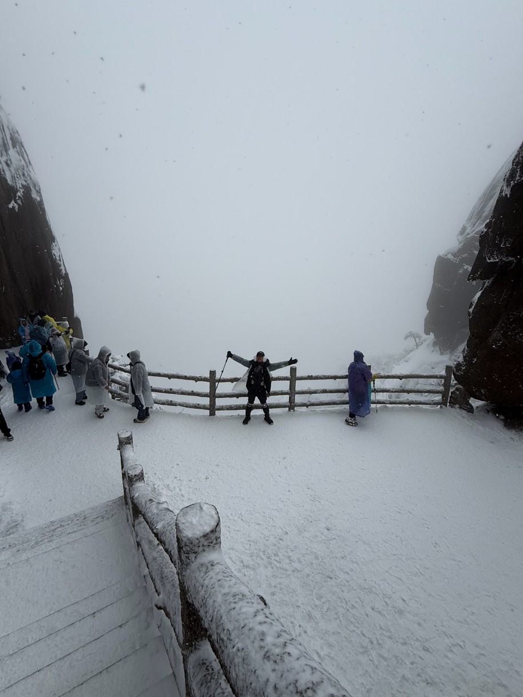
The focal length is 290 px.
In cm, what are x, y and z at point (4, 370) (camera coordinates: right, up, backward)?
(-843, -72, -939)

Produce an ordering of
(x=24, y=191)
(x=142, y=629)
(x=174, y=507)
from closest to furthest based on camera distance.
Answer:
(x=142, y=629) → (x=174, y=507) → (x=24, y=191)

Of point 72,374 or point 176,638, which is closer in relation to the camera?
point 176,638

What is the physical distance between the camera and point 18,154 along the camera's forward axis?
56.3 ft

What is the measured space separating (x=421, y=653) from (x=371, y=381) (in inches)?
190

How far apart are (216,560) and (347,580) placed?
2.63 m

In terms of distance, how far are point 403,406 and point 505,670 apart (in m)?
5.61

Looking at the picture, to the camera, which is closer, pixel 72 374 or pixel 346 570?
pixel 346 570

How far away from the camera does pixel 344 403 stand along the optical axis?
747 centimetres

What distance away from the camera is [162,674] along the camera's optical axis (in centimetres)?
200

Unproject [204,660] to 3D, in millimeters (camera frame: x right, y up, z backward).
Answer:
(-303, -1648, -1591)

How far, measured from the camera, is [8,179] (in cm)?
1536

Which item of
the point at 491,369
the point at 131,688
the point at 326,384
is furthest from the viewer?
the point at 326,384

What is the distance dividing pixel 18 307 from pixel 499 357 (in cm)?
1938

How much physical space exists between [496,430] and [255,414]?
5457 mm

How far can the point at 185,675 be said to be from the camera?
5.49 feet

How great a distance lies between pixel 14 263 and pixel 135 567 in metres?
17.9

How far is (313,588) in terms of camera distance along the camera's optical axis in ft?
10.7

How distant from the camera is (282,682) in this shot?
0.94 m

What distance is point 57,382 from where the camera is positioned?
870cm

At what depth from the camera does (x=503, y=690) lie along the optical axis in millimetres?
2573

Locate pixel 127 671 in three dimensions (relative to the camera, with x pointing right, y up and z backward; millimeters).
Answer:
(-883, -2126, -1975)
